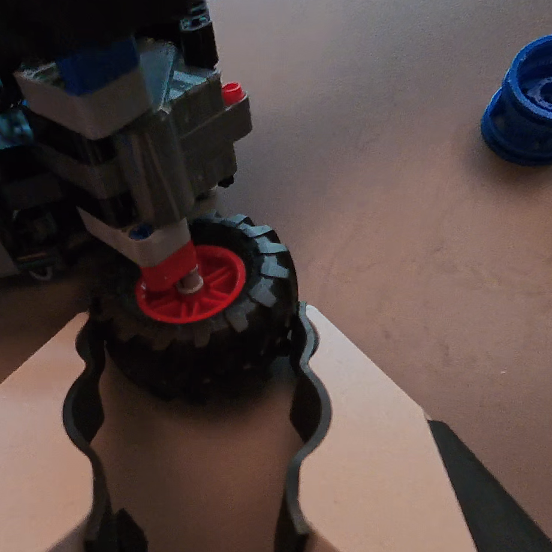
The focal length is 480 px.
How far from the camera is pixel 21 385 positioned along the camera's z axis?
89mm

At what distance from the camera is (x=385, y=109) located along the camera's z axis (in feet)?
0.623

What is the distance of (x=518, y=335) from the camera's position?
0.509ft

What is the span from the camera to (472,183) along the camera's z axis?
0.177 metres

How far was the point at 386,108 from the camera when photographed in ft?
0.624

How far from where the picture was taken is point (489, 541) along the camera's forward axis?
69mm

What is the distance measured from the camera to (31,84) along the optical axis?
8.5cm
